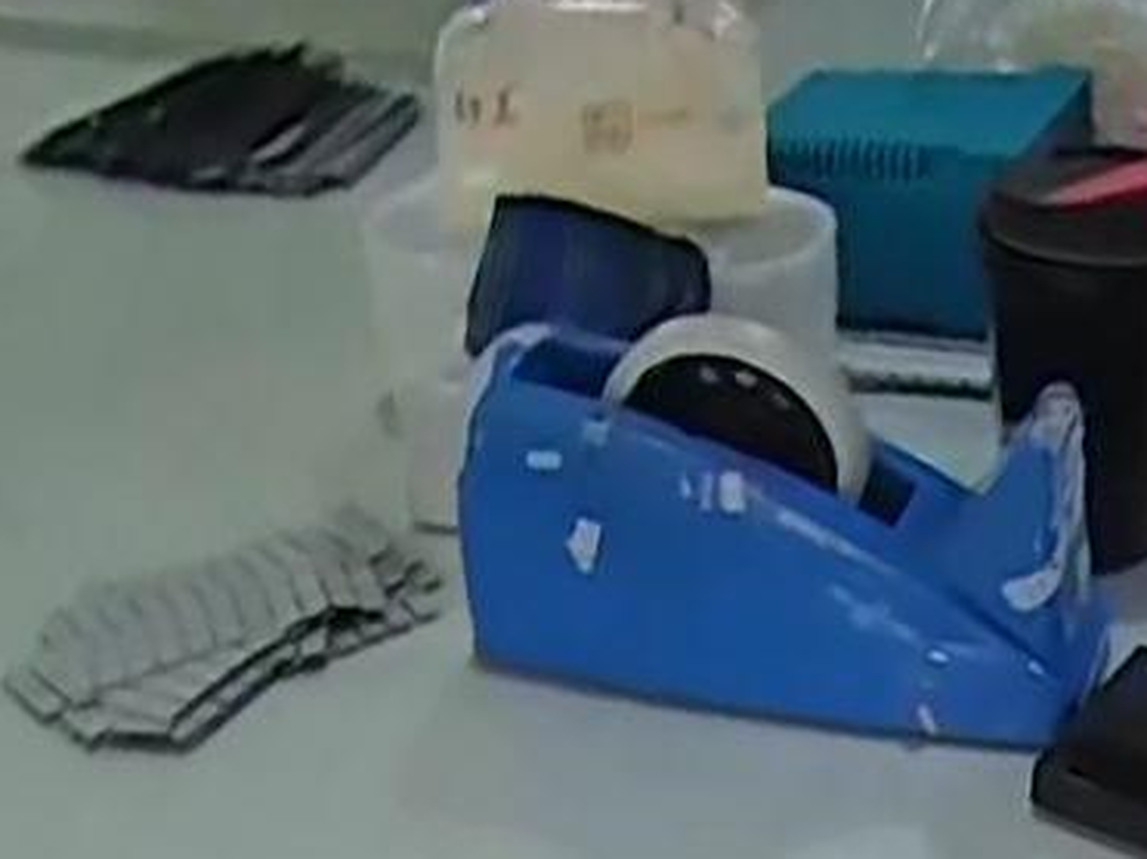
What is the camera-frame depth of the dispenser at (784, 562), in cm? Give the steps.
Opposite edges: (459, 521), (1105, 603)
Actual size parallel to the image plane ≈ 21.2 cm
Apparent size = √((1105 - 459)² + (603 - 521)²) = 651 px
Focal length ≈ 1860 px
Depth = focal length × actual size / apparent size = 1860 × 21.2 / 651 = 60.6 cm
